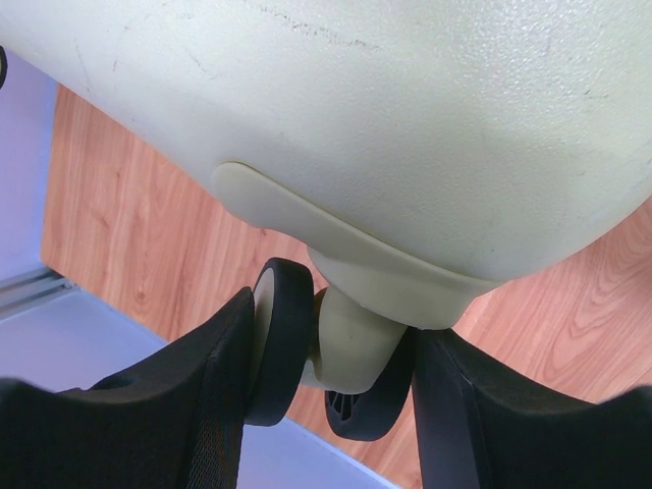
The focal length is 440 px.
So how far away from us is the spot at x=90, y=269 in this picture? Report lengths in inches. 20.1 in.
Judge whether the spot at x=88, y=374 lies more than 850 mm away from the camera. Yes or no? no
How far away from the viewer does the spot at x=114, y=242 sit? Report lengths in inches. Maybe 19.2 in.
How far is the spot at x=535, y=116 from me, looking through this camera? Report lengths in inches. The depth is 2.8 in.
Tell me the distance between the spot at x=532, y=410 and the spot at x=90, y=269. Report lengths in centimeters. Just about 54.2 cm.
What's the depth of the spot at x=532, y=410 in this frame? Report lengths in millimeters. The spot at x=532, y=410 sits about 59 mm away.
